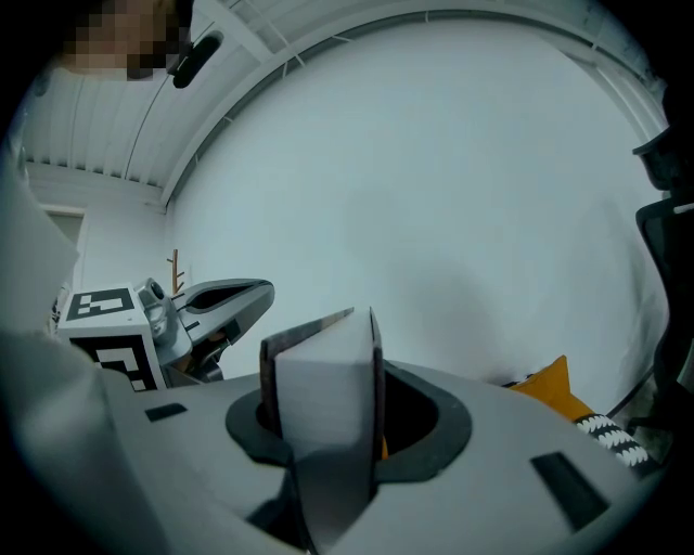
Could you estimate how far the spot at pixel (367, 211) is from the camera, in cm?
48.2 centimeters
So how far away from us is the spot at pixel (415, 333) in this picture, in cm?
43.4 centimeters
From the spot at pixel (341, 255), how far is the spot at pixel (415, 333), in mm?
323 millimeters
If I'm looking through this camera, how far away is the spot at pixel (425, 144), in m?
0.411 meters
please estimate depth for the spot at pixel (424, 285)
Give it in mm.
428 millimeters
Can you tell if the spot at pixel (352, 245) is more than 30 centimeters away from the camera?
yes
